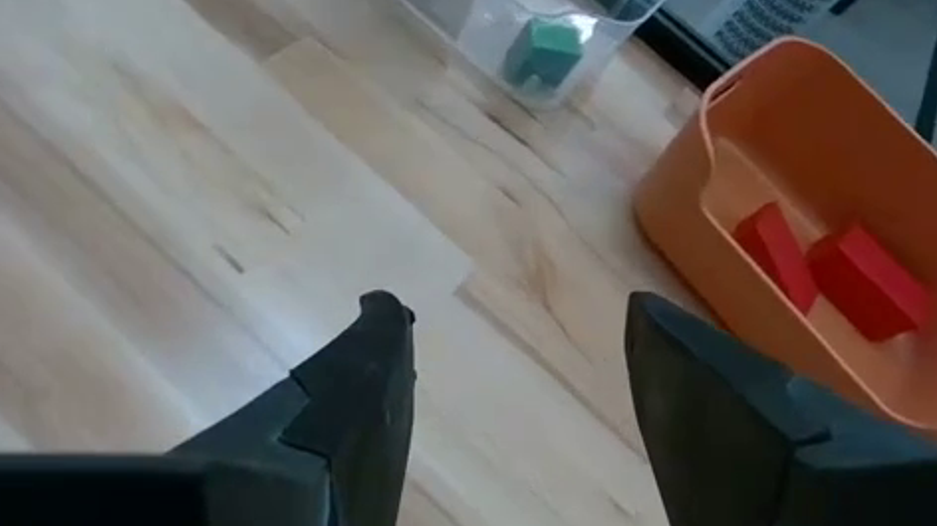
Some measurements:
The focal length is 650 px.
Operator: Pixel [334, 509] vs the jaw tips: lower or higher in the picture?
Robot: In the picture, pixel [334, 509] appears lower than the jaw tips.
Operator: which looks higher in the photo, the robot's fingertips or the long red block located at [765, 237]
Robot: The long red block located at [765, 237] is higher in the photo.
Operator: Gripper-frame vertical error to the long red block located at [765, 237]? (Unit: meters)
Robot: Move the gripper 0.082 meters down.
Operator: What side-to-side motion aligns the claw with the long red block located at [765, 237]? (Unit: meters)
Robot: About 0.163 meters to the right.
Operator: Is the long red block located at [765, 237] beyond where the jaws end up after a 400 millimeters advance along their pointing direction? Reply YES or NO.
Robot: NO
